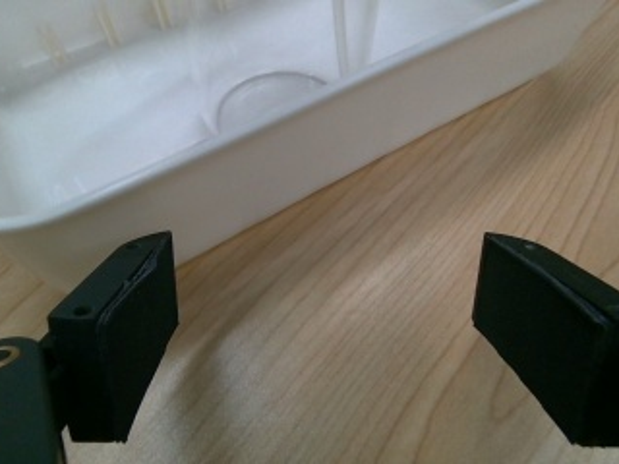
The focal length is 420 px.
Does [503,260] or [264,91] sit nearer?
[503,260]

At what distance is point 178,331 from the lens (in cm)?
11.9

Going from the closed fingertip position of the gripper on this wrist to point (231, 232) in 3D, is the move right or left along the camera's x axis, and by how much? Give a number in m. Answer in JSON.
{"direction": "left", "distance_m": 0.028}

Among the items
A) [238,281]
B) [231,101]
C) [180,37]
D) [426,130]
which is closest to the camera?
[238,281]

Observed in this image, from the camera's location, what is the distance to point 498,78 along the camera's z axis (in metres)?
0.15

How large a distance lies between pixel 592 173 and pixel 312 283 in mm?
109

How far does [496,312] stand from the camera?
8.9 cm

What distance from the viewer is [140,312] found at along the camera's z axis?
73 mm

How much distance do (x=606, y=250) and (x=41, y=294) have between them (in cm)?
17.5

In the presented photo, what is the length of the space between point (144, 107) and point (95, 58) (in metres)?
0.04

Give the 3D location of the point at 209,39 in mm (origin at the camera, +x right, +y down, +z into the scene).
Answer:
(-46, -88, 190)

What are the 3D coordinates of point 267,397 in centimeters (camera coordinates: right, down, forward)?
(-1.1, 4.3, 11.0)

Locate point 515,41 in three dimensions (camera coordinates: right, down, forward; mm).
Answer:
(63, -58, 131)

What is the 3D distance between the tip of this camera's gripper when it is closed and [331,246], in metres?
0.02

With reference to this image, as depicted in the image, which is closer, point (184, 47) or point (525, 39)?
point (525, 39)

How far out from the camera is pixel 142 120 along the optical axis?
0.530 ft

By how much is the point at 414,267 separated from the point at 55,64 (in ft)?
0.56

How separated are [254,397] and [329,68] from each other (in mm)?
137

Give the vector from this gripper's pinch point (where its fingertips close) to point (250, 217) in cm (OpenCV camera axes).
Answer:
(-2.2, -1.2, 1.2)

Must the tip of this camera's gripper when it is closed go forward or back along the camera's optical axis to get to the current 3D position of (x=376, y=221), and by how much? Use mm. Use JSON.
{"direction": "forward", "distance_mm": 27}

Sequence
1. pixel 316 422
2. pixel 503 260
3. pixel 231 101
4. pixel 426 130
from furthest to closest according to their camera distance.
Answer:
pixel 231 101 > pixel 426 130 > pixel 316 422 > pixel 503 260

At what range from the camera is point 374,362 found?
0.12 m

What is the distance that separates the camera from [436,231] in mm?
139

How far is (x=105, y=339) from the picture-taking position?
61 millimetres

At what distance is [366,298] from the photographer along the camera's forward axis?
0.12 meters

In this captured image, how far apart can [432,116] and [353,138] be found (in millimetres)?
37

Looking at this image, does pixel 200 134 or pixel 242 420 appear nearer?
pixel 242 420
